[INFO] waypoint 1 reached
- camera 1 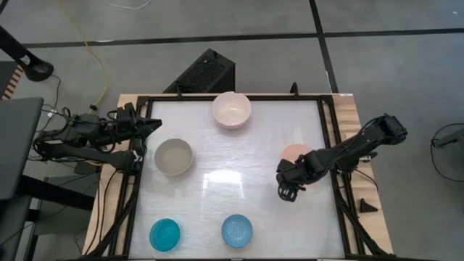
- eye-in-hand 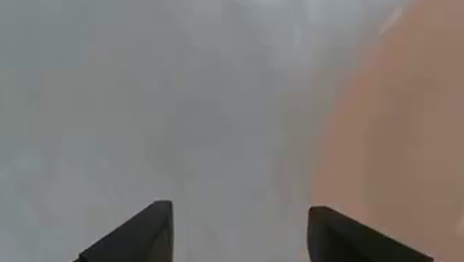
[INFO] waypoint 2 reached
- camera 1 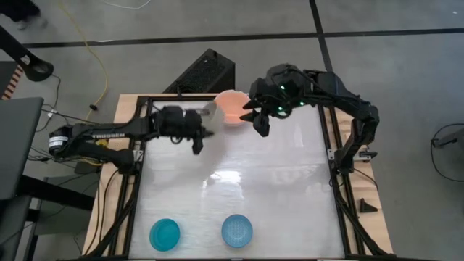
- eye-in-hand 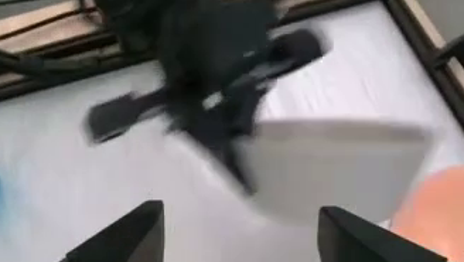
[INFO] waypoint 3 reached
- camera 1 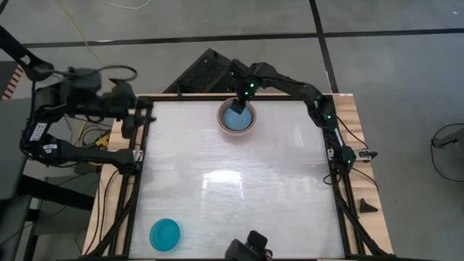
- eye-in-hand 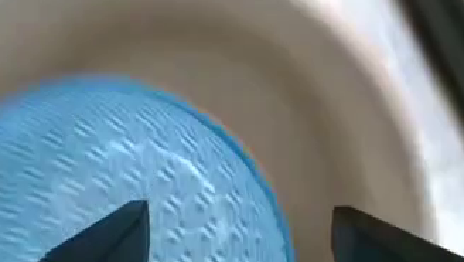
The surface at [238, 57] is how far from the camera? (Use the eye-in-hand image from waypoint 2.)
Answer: 31.1 cm
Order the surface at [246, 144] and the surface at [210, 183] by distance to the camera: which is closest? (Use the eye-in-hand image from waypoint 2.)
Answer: the surface at [246, 144]
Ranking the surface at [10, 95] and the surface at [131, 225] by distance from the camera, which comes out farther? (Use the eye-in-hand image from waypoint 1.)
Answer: the surface at [10, 95]
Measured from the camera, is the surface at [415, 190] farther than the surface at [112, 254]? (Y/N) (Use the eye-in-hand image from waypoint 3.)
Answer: Y
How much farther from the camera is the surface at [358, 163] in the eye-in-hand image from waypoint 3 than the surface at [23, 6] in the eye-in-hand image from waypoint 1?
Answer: 6.1 cm
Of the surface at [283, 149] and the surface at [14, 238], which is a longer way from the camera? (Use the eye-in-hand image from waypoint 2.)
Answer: the surface at [14, 238]
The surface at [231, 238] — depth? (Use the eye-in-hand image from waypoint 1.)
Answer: 17.4 cm
